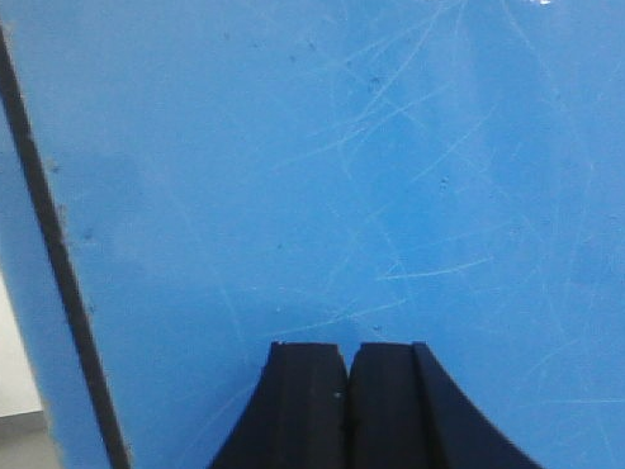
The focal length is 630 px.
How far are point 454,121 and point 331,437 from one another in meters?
0.080

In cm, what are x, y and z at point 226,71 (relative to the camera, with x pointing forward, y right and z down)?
(13.3, -1.8, -3.5)

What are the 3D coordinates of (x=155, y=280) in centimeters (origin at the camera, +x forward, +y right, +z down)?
(13.9, -3.4, 1.0)

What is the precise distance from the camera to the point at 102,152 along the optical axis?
5.30 inches

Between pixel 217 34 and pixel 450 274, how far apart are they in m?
0.074

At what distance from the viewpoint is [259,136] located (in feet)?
0.443

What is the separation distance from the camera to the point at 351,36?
133 millimetres

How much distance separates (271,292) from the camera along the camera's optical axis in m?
0.140

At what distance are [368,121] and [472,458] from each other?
8.0cm

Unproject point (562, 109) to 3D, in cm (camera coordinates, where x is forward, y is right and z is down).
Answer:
(13.9, 5.7, -2.8)

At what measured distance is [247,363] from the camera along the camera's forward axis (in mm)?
143

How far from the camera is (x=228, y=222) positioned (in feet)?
0.450

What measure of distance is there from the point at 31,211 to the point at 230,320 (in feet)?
0.156

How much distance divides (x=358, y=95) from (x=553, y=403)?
89 millimetres

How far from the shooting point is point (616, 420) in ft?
0.507

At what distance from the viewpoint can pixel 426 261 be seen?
14.2 centimetres

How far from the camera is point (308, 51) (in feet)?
0.436
